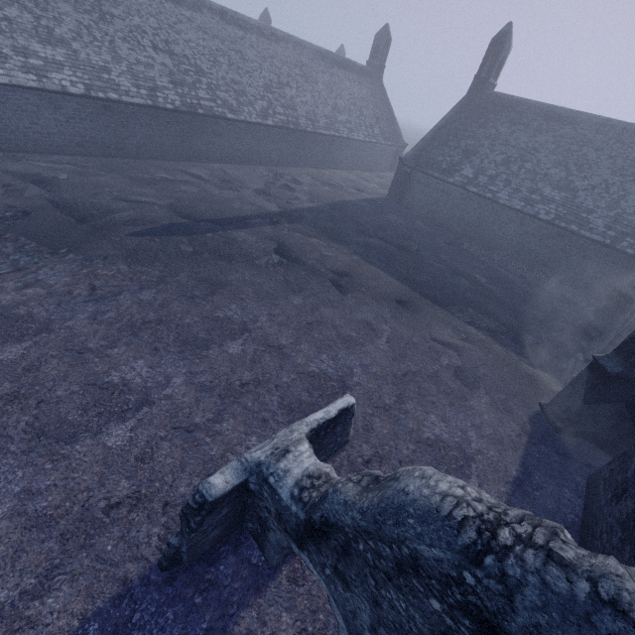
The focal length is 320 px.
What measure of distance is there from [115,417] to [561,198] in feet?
85.5

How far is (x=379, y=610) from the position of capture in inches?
121

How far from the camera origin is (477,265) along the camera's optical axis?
18922mm

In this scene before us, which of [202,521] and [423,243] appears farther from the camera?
[423,243]

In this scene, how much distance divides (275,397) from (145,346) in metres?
3.49

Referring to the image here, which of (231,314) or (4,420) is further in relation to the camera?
(231,314)

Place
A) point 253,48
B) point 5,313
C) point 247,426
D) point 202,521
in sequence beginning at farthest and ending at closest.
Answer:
point 253,48 > point 5,313 > point 247,426 > point 202,521

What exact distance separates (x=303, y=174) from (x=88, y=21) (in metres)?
15.2

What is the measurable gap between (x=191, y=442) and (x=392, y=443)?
440cm

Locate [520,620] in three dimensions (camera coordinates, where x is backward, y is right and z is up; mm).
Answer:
(-1987, 1270, -1897)

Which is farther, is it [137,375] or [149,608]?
[137,375]

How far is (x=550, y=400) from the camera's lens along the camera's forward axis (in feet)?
33.3

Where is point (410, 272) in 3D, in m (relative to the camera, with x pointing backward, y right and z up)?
(-15.65, 4.57, 2.23)

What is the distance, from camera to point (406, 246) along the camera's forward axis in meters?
18.5

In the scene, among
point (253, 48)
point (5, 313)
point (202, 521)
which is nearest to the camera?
point (202, 521)

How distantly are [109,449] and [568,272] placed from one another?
25.1 metres

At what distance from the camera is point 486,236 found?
23.0 meters

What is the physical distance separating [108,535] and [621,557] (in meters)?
8.27

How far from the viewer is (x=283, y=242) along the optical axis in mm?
14812

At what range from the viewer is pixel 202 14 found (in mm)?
22703

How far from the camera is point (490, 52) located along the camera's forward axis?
24.4 meters

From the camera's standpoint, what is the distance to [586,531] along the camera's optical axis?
6.57 metres

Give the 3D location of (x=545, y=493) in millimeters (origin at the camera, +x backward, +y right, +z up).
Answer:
(-7320, 5250, -4060)
